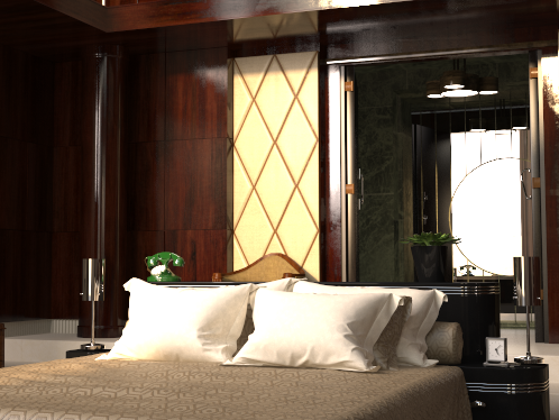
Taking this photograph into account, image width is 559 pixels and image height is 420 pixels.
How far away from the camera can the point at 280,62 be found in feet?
21.6

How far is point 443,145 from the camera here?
8.12 m

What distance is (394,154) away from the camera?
7.96 meters

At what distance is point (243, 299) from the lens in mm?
3544

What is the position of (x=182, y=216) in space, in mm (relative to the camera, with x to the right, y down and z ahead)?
(-652, 41, 6656)

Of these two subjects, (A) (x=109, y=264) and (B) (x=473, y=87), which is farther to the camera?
(B) (x=473, y=87)

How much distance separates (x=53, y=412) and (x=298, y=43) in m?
4.55

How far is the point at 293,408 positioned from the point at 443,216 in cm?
586

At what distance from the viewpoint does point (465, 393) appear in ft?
11.5

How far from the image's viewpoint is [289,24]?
6.03 metres

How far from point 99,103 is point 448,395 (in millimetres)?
3918

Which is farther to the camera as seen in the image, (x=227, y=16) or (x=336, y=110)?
(x=336, y=110)

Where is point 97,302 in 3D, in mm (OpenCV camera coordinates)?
(-1183, 600, 6419)

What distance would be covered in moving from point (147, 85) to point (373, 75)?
2.07 m

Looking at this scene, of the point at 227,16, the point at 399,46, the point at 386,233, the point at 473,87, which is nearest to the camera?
the point at 227,16

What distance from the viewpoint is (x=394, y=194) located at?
792 cm

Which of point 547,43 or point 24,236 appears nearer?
point 547,43

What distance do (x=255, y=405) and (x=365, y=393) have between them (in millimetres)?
365

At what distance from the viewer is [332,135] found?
6566 mm

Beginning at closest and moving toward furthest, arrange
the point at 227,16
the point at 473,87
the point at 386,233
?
the point at 227,16
the point at 473,87
the point at 386,233

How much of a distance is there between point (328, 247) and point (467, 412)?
3070mm

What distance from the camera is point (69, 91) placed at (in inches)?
276

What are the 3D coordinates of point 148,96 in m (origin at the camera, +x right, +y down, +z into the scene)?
(-0.90, -0.78, 6.79)
